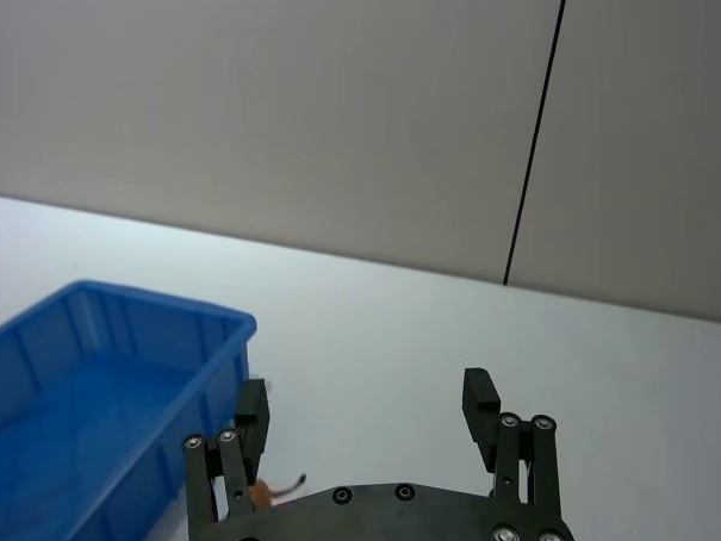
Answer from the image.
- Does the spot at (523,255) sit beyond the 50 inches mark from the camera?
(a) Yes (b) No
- (b)
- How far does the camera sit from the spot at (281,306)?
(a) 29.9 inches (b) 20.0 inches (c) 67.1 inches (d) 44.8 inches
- (b)
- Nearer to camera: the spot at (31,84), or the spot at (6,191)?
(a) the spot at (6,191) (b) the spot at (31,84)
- (b)
